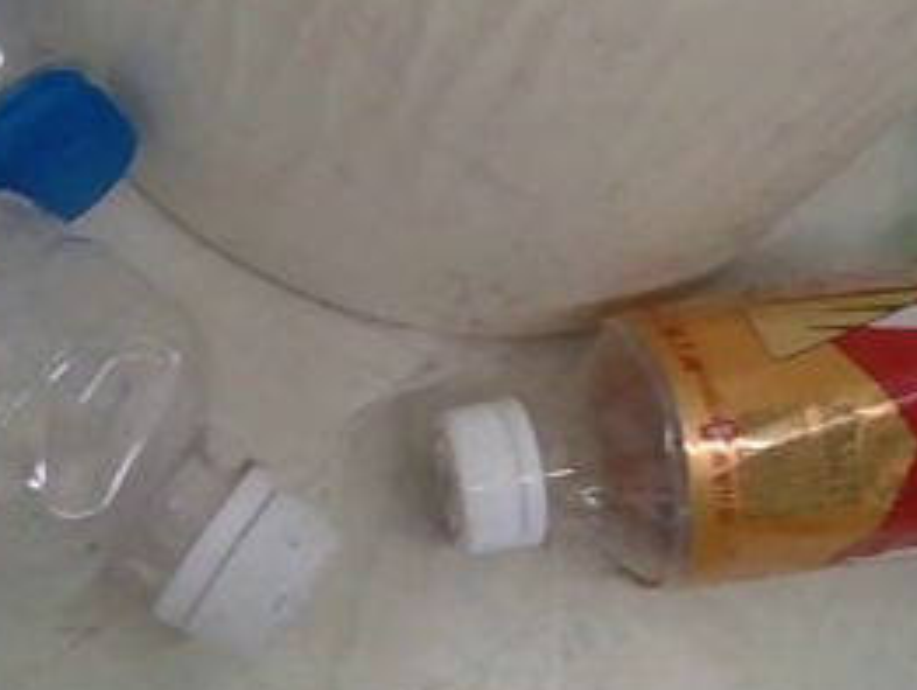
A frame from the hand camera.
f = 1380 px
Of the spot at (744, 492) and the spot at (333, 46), the spot at (333, 46) is higher.
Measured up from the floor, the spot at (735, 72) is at 4 inches.
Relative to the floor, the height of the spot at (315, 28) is 3 inches.
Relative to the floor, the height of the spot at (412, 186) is 2 inches.
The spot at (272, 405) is 0 inches above the floor.
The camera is 11 inches above the floor.
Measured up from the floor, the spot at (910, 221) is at 0 inches.
